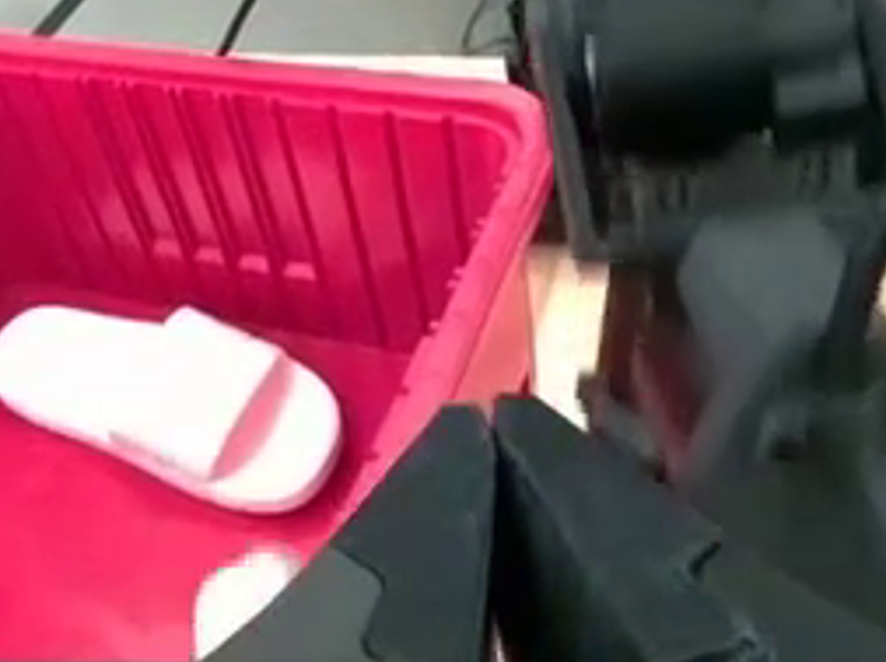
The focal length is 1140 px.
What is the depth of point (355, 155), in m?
0.612
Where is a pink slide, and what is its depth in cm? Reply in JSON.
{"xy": [169, 390], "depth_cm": 65.3}
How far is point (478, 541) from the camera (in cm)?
7.5
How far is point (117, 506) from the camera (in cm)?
66.8
